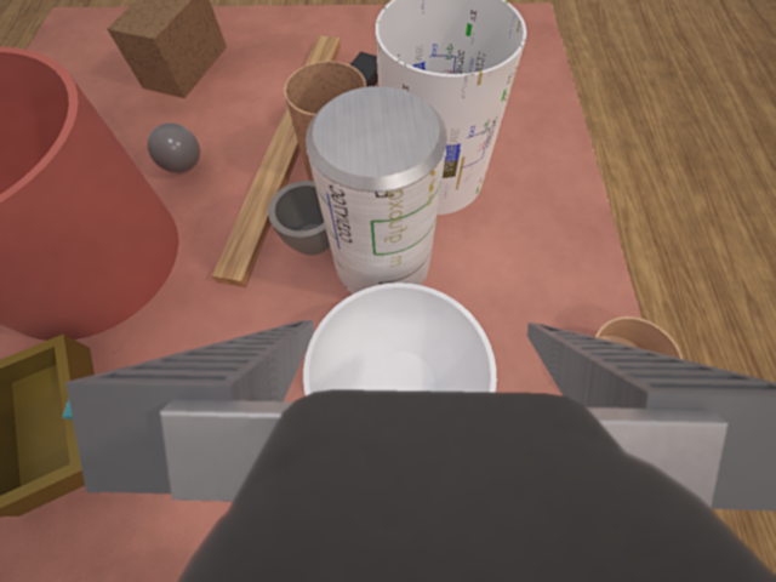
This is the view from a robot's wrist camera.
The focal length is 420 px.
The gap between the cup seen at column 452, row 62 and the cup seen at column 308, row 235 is 4.7 cm.
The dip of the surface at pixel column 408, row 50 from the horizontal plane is 89 degrees.
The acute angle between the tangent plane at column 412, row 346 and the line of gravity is 50 degrees.
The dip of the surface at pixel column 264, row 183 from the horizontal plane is 0 degrees.
